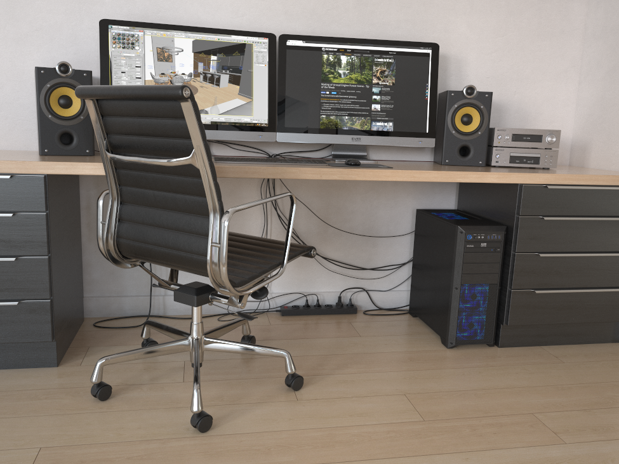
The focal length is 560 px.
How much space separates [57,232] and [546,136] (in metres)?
2.05

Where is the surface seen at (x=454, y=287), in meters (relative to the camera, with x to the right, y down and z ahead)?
(0.60, 0.23, 2.31)

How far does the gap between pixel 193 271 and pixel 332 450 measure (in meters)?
0.66

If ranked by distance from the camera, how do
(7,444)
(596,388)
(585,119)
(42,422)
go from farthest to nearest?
(585,119) → (596,388) → (42,422) → (7,444)

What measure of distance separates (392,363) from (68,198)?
1.43 metres

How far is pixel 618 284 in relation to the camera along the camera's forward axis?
7.88ft

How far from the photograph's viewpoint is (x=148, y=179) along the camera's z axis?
5.73 ft

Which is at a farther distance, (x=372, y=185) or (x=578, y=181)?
(x=372, y=185)

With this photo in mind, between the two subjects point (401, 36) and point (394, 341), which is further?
point (401, 36)

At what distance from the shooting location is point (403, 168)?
2212mm

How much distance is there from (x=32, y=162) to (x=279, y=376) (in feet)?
3.67

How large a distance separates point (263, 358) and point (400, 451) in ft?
2.48

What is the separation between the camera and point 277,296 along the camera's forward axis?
8.85 feet

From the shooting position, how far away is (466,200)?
8.79 ft

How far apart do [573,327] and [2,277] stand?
228cm

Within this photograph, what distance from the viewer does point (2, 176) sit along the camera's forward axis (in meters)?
1.85

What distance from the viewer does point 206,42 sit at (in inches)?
92.1

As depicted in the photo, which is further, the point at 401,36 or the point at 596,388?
the point at 401,36

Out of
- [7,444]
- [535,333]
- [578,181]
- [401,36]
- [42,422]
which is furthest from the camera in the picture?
[401,36]

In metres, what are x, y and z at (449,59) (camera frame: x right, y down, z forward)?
(0.67, -0.82, 2.69)

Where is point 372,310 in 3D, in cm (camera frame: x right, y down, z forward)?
(32, 39, 283)

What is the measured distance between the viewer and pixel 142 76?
2283 millimetres

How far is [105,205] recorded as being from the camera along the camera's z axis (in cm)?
251
